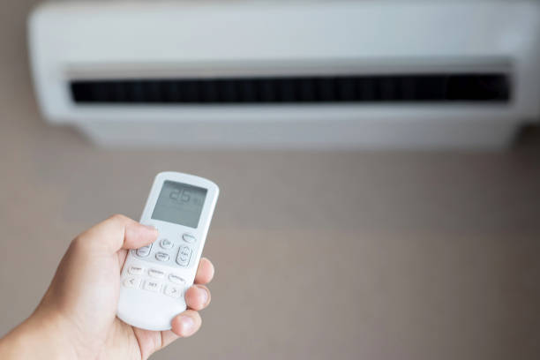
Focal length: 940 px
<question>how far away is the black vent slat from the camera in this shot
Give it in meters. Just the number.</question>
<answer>1.141</answer>
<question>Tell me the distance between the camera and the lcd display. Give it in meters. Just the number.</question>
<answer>0.908</answer>
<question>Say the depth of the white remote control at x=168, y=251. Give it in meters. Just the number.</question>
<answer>0.886</answer>
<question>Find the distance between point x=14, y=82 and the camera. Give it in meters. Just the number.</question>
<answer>1.352</answer>
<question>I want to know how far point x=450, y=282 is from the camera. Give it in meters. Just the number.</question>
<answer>1.165</answer>
